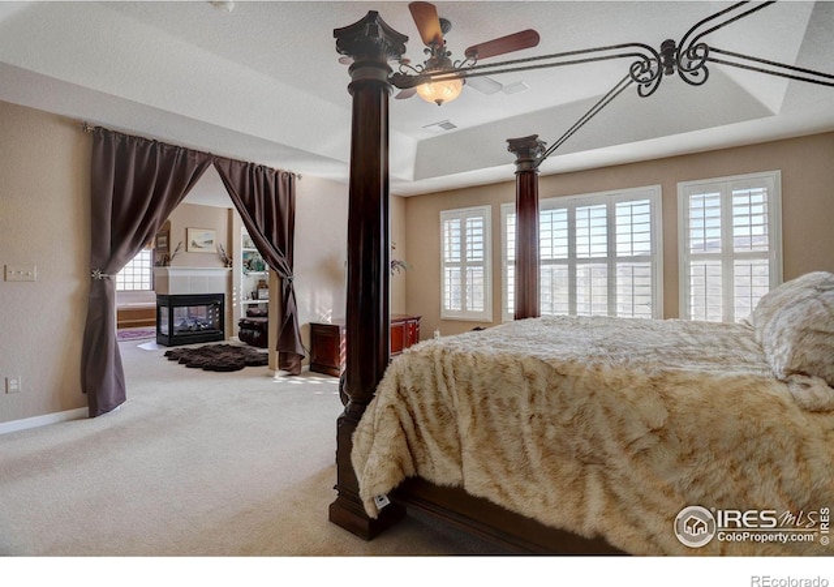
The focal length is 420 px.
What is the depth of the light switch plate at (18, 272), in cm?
337.5
